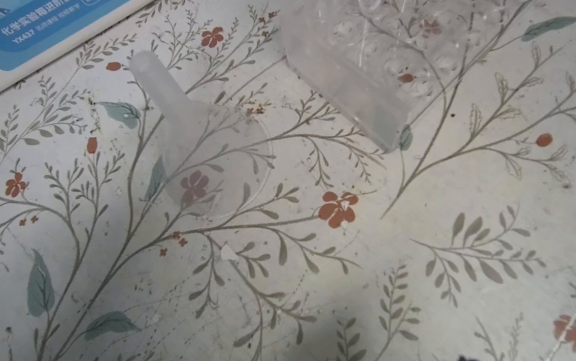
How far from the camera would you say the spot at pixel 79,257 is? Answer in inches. 6.9 inches
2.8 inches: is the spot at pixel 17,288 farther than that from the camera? yes
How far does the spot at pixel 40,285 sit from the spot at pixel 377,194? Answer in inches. 6.9 inches
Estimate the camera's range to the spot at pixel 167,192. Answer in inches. 7.1 inches
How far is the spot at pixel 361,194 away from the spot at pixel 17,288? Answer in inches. 7.1 inches
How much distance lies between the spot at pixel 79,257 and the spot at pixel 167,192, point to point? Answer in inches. 2.1 inches
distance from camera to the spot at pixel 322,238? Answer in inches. 6.4 inches
